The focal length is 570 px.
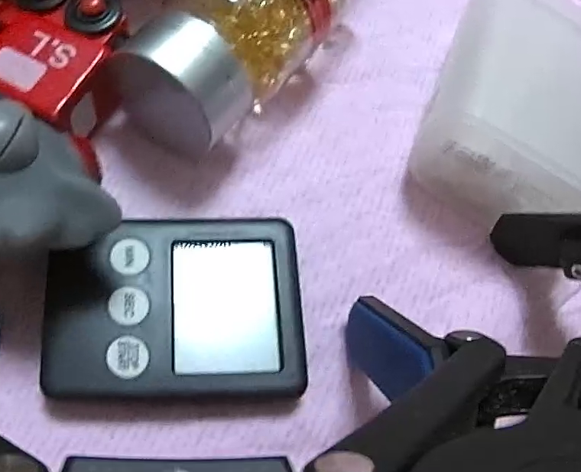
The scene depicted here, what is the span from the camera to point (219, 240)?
0.156 metres

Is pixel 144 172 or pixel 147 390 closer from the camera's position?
pixel 147 390

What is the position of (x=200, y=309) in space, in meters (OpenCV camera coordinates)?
(-0.023, 0.019, 0.147)

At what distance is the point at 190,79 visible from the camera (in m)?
0.139

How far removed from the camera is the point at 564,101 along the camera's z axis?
165mm

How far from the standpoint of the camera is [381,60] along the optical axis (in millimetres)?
205

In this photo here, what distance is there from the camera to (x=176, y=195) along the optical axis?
167 mm

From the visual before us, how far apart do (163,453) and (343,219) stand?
0.283 feet

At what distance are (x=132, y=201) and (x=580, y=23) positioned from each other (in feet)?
0.555

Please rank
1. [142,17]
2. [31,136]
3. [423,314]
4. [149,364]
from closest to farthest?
[31,136]
[149,364]
[423,314]
[142,17]

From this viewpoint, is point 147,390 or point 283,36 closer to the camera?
point 147,390

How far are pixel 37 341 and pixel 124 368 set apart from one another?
2.8 centimetres

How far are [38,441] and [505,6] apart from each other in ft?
0.643

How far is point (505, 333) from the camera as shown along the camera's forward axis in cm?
17.0

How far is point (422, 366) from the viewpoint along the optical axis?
0.364 ft

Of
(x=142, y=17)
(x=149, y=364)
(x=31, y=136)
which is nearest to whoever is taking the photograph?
(x=31, y=136)

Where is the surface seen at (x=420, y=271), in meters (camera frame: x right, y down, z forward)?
(0.040, 0.012, 0.173)

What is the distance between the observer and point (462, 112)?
0.159 m

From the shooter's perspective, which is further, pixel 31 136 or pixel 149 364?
pixel 149 364

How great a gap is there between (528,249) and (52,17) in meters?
0.164

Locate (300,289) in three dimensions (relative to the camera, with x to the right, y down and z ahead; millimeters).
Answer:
(3, 15, 156)

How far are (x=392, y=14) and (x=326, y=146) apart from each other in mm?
74

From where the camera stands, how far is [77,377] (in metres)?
0.132
